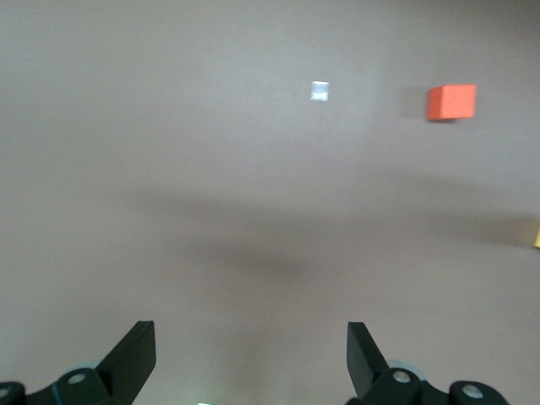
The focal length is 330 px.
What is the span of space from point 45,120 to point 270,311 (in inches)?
20.35

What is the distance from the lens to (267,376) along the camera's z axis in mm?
650

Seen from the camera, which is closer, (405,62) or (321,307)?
(405,62)

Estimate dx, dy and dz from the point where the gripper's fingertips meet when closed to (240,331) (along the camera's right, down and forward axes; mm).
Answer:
(-51, 178, 464)

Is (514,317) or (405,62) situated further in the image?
(514,317)

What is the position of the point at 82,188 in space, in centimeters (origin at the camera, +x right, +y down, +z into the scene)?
(-33.3, -3.1, 56.7)

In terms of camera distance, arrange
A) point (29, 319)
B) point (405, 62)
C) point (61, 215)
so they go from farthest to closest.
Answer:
1. point (29, 319)
2. point (61, 215)
3. point (405, 62)

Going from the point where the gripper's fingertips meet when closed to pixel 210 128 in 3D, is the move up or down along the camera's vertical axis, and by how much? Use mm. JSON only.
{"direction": "up", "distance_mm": 193}

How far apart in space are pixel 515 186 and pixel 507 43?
9.49 inches

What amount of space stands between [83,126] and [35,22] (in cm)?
17.0

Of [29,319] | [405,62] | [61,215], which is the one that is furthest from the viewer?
[29,319]

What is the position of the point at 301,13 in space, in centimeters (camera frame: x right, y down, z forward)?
(4.6, -30.6, 51.7)

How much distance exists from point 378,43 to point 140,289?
23.57 inches

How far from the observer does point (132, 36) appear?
1.703 ft

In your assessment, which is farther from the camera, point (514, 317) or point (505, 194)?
point (514, 317)

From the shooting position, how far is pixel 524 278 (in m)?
0.62

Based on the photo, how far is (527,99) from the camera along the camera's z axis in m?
0.55

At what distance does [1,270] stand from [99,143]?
30.7cm

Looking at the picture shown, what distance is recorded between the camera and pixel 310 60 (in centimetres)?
53.1

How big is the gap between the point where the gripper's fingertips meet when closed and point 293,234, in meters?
0.43

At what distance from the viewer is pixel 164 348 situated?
2.078ft

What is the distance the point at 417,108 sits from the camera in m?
0.55

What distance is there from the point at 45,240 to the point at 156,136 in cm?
28.3

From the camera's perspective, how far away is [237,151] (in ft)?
1.83

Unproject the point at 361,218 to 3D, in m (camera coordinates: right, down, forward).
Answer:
(0.160, 0.023, 0.587)

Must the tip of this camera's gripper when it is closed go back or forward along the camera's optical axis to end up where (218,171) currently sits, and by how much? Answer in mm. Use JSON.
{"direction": "forward", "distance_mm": 401}

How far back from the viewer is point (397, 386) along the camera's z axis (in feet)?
0.33
